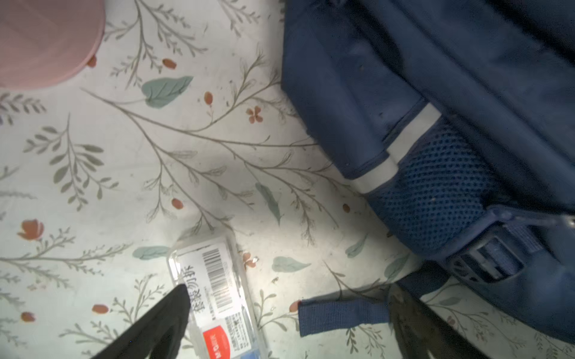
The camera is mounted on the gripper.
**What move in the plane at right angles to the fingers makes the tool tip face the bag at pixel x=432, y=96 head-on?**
8.1 cm to the right and 7.6 cm up in the gripper's frame.

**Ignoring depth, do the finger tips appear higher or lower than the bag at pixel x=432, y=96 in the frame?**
The finger tips are lower in the frame.

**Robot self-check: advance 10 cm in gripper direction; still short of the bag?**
nope

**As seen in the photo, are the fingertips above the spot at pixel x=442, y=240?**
Nope.

